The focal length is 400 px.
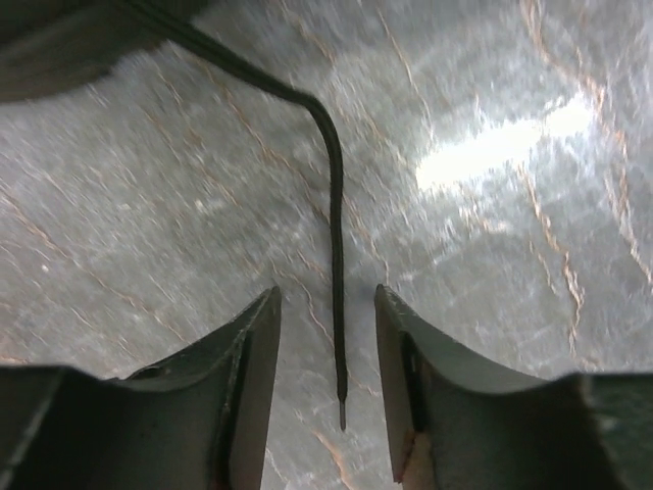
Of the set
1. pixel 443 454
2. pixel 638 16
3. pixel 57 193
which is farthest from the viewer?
pixel 57 193

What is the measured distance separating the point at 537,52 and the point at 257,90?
88mm

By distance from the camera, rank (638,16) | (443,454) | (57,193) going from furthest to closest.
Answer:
(57,193)
(638,16)
(443,454)

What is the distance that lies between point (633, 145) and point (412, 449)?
0.119m

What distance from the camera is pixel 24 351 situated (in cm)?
17.0

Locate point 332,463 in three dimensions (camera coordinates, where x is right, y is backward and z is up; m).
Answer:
(0.000, -0.185, -0.102)

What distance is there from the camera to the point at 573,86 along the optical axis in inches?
4.89

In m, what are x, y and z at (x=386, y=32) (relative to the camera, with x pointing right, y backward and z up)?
(0.016, -0.121, 0.065)

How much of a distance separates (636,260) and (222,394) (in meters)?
0.149

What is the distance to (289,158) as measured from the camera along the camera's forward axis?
5.37 inches

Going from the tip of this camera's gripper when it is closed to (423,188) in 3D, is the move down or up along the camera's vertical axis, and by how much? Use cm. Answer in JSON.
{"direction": "up", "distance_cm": 3.9}

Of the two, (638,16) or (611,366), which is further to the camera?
(611,366)

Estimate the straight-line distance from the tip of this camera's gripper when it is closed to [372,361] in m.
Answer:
0.037

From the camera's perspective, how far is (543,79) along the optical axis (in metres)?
0.124

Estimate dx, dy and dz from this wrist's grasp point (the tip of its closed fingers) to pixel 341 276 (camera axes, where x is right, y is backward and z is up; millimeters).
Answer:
(5, -1, 7)

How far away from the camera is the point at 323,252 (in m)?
0.148

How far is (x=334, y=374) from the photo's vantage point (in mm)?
167

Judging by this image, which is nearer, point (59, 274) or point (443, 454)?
point (443, 454)

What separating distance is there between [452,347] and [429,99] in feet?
0.259

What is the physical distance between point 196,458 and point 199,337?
0.104 m

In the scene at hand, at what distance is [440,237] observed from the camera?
14.4cm

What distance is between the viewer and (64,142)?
0.138m

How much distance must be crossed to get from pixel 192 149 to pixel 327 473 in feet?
0.512

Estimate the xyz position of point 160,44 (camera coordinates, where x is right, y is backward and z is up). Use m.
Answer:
(-0.054, -0.125, 0.064)

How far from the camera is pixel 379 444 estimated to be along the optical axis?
0.591 feet

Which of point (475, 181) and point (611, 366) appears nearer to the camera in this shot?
point (475, 181)

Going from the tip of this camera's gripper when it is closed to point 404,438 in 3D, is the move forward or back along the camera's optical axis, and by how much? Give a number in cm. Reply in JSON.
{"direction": "back", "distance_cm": 4.6}
